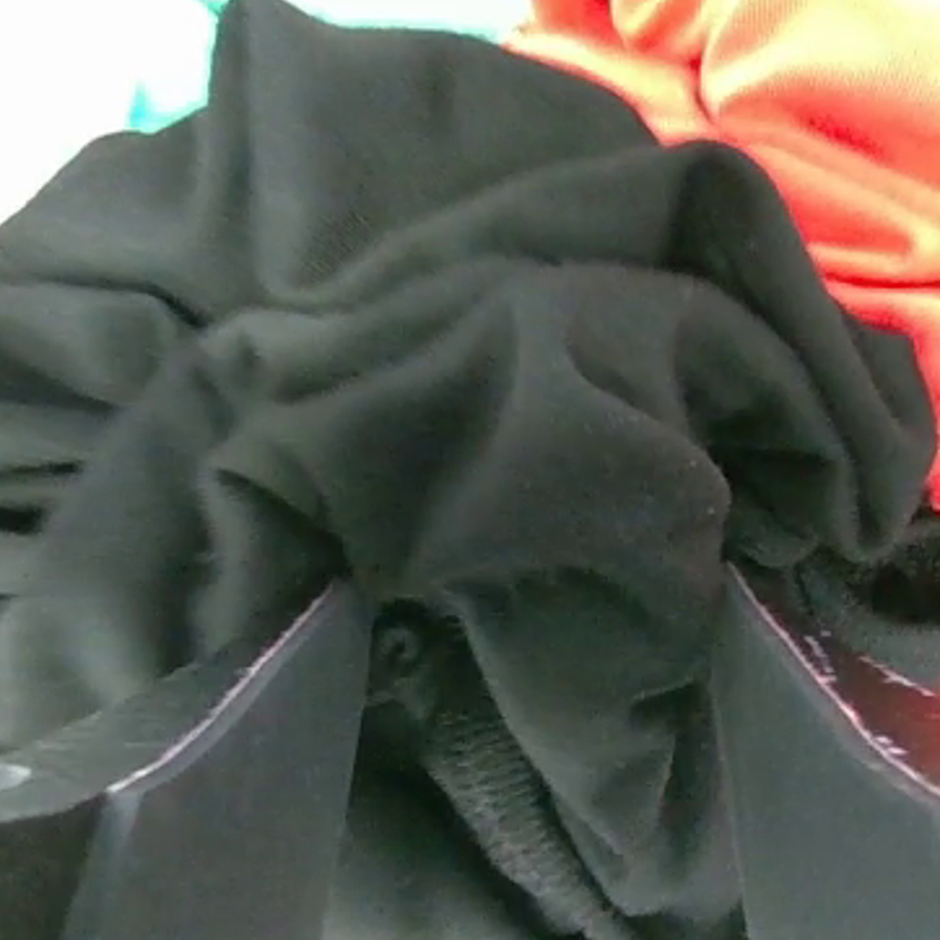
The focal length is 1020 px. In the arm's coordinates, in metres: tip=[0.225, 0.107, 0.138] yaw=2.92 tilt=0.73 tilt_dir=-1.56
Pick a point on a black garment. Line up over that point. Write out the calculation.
Black garment: pixel (398, 323)
Going straight down, the gripper lands at: (534, 592)
Gap right in the picture ~ -0.012 m
Gap up in the picture ~ 0.039 m
Picture right, in the arm's axes = (cos(yaw), sin(yaw)) = (cos(2.92), sin(2.92)) = (-0.976, 0.220)
Picture up, in the arm's axes = (-sin(yaw), cos(yaw)) = (-0.220, -0.976)
Move = gap right * picture right + gap up * picture up = -0.012 * (-0.976, 0.220) + 0.039 * (-0.220, -0.976) = (0.003, -0.041) m
New position = tip + move = (0.225, 0.107) + (0.003, -0.041) = (0.228, 0.066) m
Distance to move = sqrt(0.003**2 + (-0.041)**2) = 0.041 m
Already lined up (within 0.02 m)? 0.041 >= 0.02, so no
